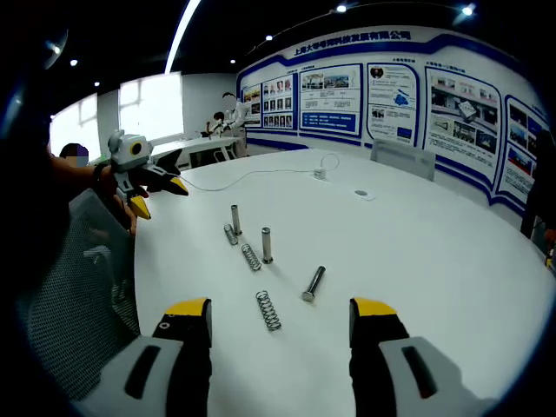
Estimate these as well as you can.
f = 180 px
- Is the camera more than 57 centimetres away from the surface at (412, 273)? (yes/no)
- No.
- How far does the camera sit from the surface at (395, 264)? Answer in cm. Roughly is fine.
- 25 centimetres.
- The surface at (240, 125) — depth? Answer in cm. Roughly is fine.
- 246 centimetres.
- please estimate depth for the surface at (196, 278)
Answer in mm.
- 237 millimetres.
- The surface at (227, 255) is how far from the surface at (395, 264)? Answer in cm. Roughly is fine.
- 28 centimetres.
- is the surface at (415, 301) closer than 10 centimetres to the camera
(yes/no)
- No.
